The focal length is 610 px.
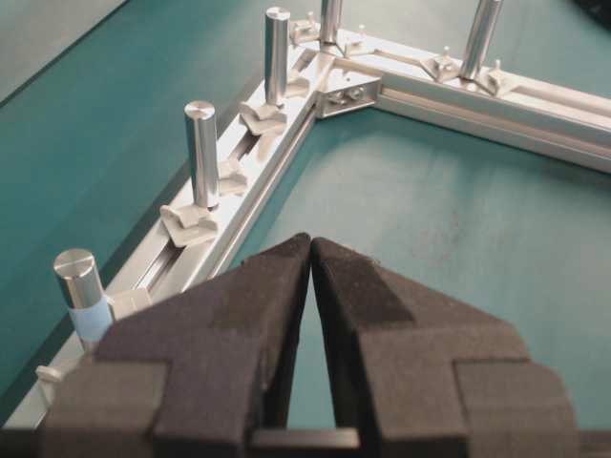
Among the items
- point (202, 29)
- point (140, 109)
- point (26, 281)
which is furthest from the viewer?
point (202, 29)

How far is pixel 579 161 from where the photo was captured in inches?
13.63

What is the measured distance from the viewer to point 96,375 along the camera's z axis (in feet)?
0.24

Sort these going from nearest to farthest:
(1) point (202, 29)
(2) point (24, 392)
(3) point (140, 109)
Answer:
(2) point (24, 392) → (3) point (140, 109) → (1) point (202, 29)

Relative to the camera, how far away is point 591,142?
341 millimetres

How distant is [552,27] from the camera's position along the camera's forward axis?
0.45 m

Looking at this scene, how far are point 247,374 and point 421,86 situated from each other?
0.995ft

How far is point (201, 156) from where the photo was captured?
24.3 cm

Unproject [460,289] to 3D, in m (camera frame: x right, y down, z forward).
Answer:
(0.078, 0.030, 0.284)

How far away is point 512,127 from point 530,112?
15 mm

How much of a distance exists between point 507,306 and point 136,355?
235 millimetres

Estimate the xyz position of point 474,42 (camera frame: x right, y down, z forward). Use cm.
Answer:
(9.8, -10.0, 33.0)

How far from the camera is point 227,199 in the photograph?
0.27m

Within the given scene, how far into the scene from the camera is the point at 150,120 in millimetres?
351

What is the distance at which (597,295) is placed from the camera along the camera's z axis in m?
0.29

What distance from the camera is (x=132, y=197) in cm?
30.9

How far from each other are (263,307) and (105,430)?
33 mm

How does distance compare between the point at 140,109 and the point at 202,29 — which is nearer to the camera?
the point at 140,109

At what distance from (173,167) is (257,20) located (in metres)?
0.16

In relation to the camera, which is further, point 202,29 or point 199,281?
point 202,29

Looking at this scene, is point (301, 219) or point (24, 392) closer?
point (24, 392)

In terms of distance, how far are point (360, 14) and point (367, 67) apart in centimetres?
11.3

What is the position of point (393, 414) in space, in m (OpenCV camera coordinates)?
(0.011, 0.022, 0.070)
